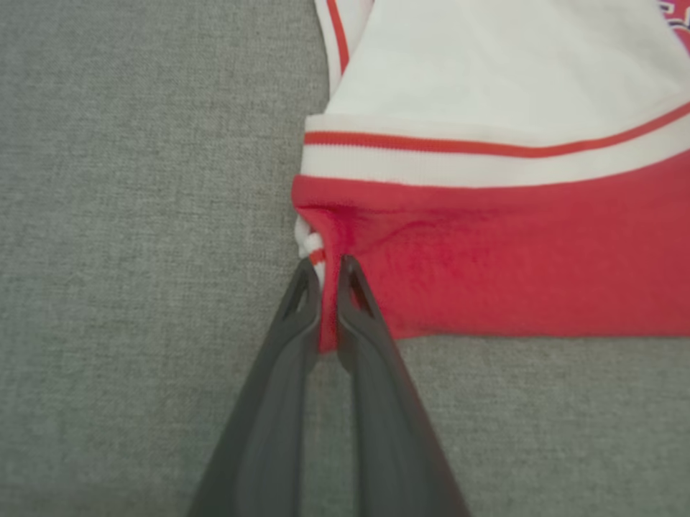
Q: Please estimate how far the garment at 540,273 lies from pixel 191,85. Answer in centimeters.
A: 13.2 centimeters
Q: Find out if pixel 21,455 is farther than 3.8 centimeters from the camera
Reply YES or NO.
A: YES
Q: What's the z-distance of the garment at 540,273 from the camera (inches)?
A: 4.4 inches
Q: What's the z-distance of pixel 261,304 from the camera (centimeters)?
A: 10.2 centimeters
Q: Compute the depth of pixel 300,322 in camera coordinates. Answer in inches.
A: 3.0 inches
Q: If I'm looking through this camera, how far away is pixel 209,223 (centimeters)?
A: 10.6 centimeters
